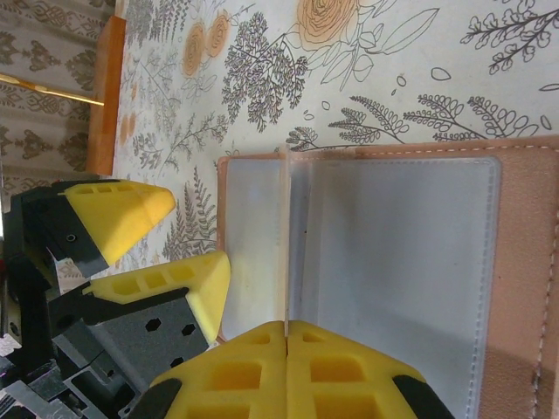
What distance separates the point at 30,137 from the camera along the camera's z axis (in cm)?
55.4

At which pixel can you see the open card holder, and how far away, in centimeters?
[393, 263], 10.3 centimeters

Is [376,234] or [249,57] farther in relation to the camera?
[249,57]

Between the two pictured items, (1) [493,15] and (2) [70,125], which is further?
(2) [70,125]

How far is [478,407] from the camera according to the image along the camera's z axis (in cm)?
8.4

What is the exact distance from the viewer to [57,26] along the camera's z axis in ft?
1.811

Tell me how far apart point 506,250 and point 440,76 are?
5.3 centimetres

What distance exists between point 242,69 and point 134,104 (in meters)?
0.252

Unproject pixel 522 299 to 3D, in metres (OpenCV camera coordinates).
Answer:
(0.055, 0.021, 0.077)

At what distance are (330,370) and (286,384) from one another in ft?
0.045

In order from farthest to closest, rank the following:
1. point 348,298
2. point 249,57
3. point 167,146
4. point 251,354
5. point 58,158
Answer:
point 58,158
point 167,146
point 249,57
point 348,298
point 251,354

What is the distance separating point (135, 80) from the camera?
15.44 inches

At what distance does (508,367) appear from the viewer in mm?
79

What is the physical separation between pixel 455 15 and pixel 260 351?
10.5 cm

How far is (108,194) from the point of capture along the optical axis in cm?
20.8

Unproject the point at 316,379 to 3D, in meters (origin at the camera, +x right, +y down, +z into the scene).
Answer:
(0.007, 0.036, 0.071)

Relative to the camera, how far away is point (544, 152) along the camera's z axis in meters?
0.077

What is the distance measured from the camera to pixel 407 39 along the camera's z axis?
0.109m
